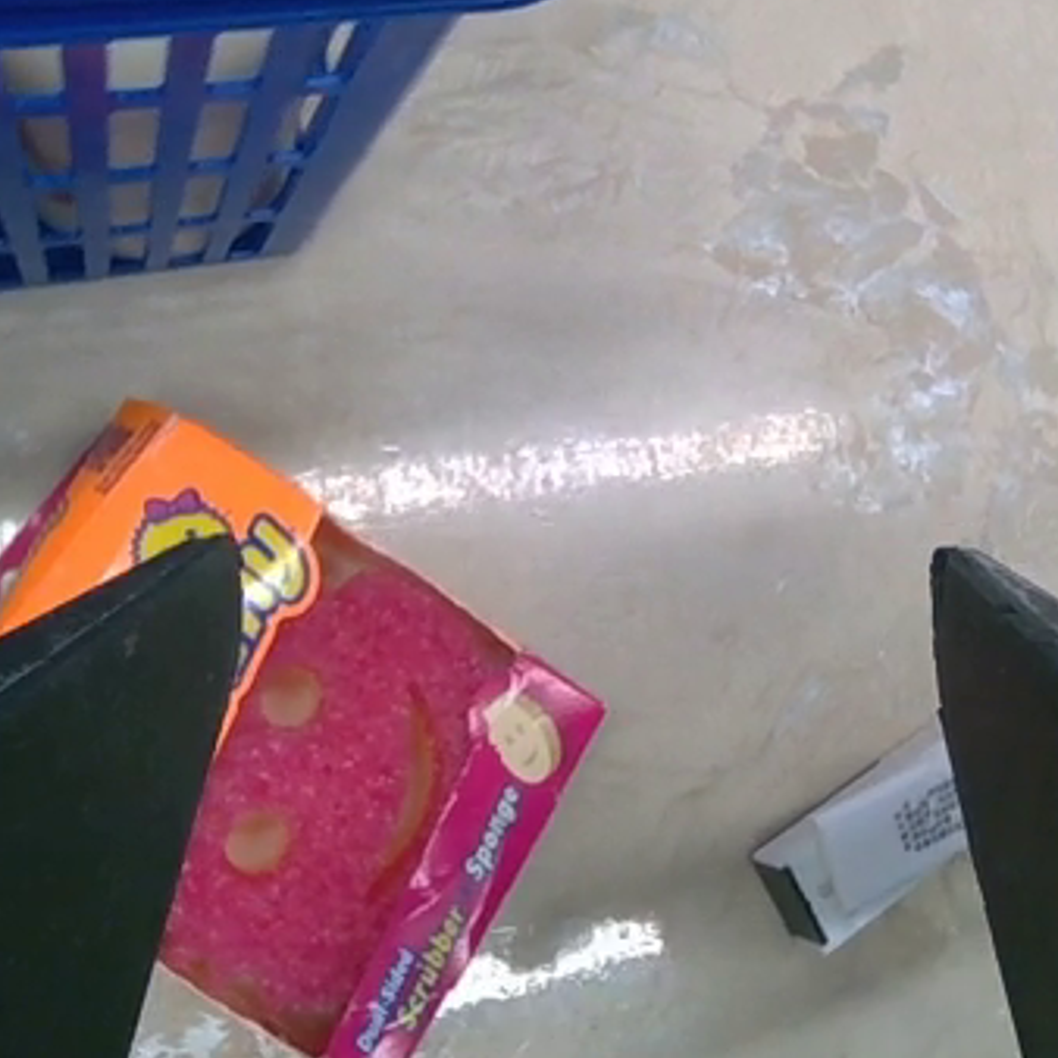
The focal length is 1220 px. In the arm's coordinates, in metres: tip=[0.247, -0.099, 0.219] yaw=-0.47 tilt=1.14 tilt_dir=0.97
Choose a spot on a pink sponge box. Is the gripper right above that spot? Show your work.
Pink sponge box: at (395, 759)
Going straight down, the gripper lands at: (408, 640)
Offset right in the image ≈ -0.003 m
Offset up in the image ≈ -0.028 m
Image right, in the arm's axes = (cos(yaw), sin(yaw)) = (cos(-0.47), sin(-0.47)) = (0.892, -0.453)
Image up, in the arm's axes = (-sin(yaw), cos(yaw)) = (0.453, 0.892)
Move = offset right × image right + offset up × image up = -0.003 × (0.892, -0.453) + (-0.028) × (0.453, 0.892) = (-0.015, -0.024) m
Target = tip + move = (0.247, -0.099) + (-0.015, -0.024) = (0.232, -0.123) m
Distance to move = √((-0.015)² + (-0.024)²) = 0.028 m
Lined up (within 0.02 m)? 0.028 ≥ 0.02, so no
